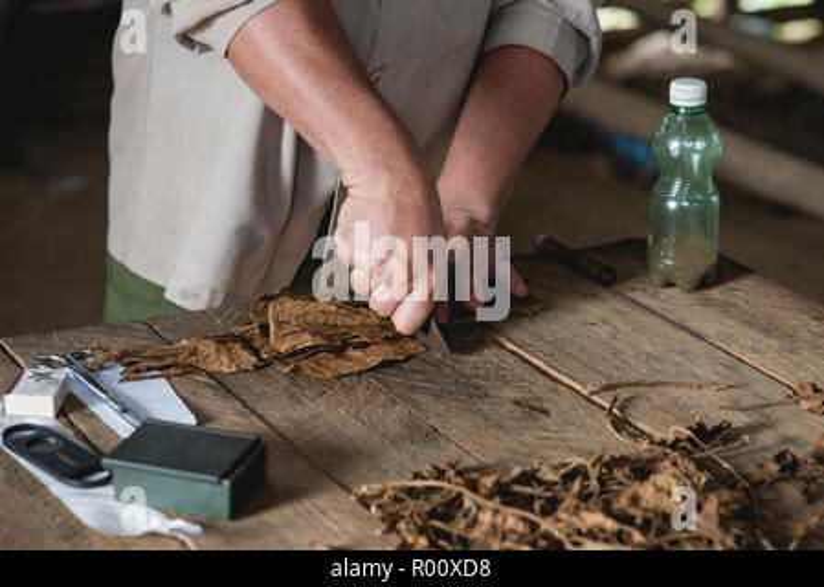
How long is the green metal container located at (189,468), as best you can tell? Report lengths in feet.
0.4 feet.

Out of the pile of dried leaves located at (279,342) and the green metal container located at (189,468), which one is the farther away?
The pile of dried leaves.

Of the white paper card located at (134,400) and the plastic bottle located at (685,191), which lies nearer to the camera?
The white paper card.

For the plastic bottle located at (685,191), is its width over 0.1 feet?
Yes.

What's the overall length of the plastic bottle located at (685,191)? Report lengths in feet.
0.7 feet.

